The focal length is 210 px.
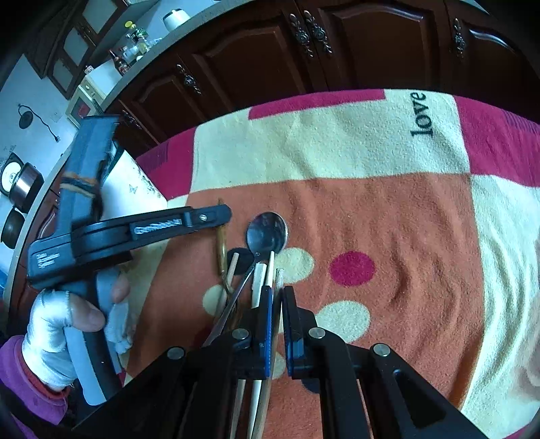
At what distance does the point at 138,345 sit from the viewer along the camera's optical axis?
0.625ft

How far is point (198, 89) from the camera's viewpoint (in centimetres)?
54.9

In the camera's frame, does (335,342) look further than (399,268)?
No

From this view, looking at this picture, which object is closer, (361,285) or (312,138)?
(361,285)

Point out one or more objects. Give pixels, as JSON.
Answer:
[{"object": "slim clear stick", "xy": [279, 280]}]

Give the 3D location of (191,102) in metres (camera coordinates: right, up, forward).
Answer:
(-0.298, 0.507, 0.603)

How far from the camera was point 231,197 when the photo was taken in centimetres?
23.2

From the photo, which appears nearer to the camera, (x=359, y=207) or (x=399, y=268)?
(x=399, y=268)

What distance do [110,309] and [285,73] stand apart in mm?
657

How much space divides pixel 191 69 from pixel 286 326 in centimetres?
75.7

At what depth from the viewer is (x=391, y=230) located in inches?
5.78

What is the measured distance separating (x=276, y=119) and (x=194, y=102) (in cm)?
61.0

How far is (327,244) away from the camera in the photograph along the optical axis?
0.539 feet

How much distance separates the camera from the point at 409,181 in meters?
0.152

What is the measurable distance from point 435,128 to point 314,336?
8.32 inches

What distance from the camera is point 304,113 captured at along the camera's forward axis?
194mm

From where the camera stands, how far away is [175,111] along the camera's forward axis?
64.5 cm

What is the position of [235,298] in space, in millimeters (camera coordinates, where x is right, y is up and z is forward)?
(-31, -49, 168)
